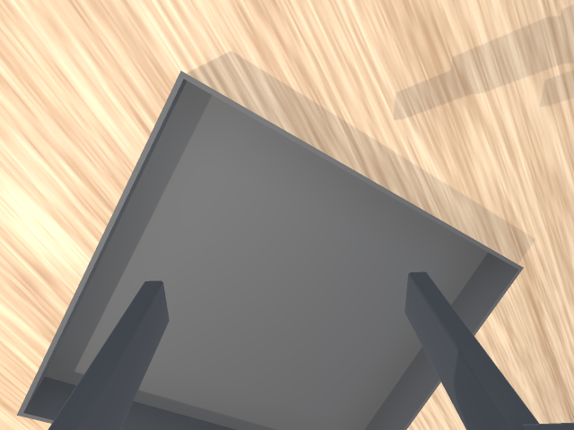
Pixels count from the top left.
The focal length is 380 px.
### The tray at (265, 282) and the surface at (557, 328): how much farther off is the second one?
7.5 cm

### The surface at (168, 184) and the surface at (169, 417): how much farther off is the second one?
4.7 cm

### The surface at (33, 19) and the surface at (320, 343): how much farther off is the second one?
9.7 cm

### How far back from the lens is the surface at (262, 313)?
28.2 cm

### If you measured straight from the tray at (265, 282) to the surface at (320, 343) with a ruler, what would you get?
7.2 cm

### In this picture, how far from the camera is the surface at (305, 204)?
26.2 cm

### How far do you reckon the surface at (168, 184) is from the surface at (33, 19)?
11.2 cm

